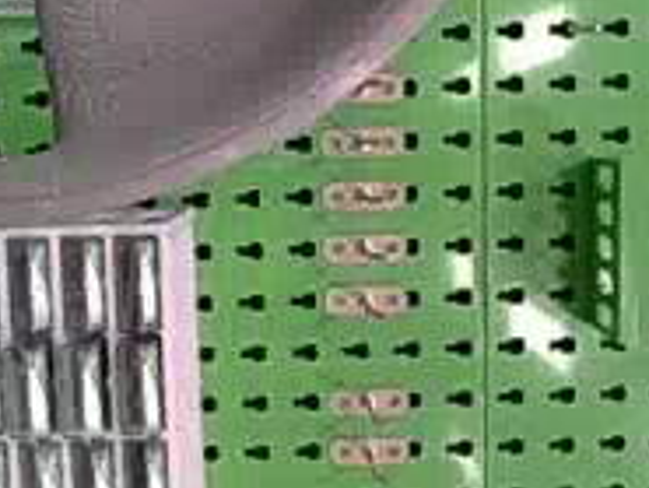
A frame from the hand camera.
**Question:** the point at (594, 426) further from lens than the point at (96, 303)
**Answer:** yes

**Question:** In this picture, how far from the camera is the point at (82, 282)? Answer in a sentence.
**Answer:** The camera is 0.574 m from the point at (82, 282).

**Question:** How far from the camera would you say the point at (450, 187) is? Answer in a sentence.
**Answer:** It's roughly 0.723 m from the lens.

**Question:** In three-dimensional space, how far apart are the point at (82, 282) and the point at (75, 244)? Tell me briefly.
**Answer:** approx 0.030 m

**Question:** Measure the straight-line distance from the point at (250, 33) to the point at (356, 103). Tell me briefly.
**Answer:** Just about 0.526 m.

**Question:** Depth estimate for the point at (250, 33), please. Tell me briefly.
**Answer:** Depth: 0.192 m.

